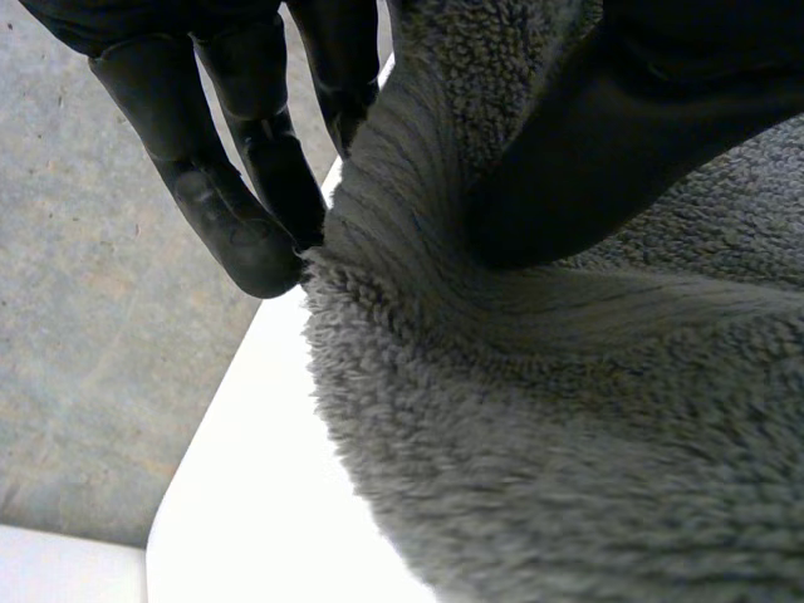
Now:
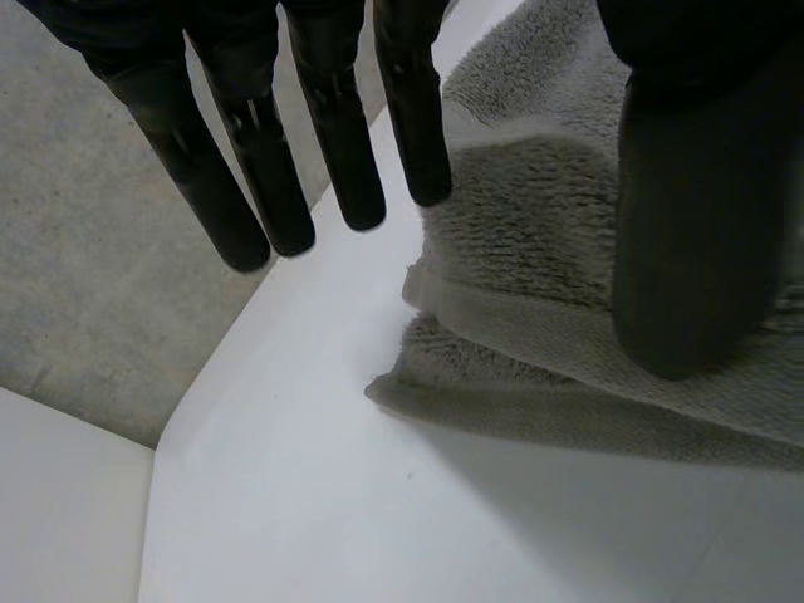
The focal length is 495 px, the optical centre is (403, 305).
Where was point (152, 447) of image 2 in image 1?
[142, 547]
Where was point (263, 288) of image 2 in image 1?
[236, 364]
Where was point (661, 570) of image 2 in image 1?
out of view
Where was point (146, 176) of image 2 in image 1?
[99, 270]
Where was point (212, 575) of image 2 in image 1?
out of view
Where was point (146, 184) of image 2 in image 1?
[100, 278]
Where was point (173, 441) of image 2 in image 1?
[165, 541]
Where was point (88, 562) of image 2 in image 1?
out of view
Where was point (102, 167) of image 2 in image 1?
[50, 269]
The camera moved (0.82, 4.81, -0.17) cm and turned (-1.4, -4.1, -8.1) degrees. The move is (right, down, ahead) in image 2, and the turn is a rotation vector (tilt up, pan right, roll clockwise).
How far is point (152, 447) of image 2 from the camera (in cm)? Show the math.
In image 1: (142, 547)
Lens distortion: small
With the camera's turn undone = (142, 547) rotated by (1.4, 4.1, 8.1) degrees = (159, 489)
Parallax in y = 489 - 447 = 42 px
Pixels from centre = 489 - 305 = 184 px
Depth = (focal length × move down - pixels from centre × move ahead) / parallax = (495 × 4.81 - 184 × (-0.17)) / 42 = (2380.95 - (-31.28)) / 42 = 2412.23 / 42 = 57.4 cm
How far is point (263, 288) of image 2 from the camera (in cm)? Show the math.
In image 1: (236, 364)
Lens distortion: small
With the camera's turn undone = (236, 364) rotated by (1.4, 4.1, 8.1) degrees = (269, 330)
Parallax in y = 330 - 288 = 42 px
Pixels from centre = 330 - 305 = 25 px
Depth = (focal length × move down - pixels from centre × move ahead) / parallax = (495 × 4.81 - 25 × (-0.17)) / 42 = (2380.95 - (-4.25)) / 42 = 2385.2 / 42 = 56.8 cm
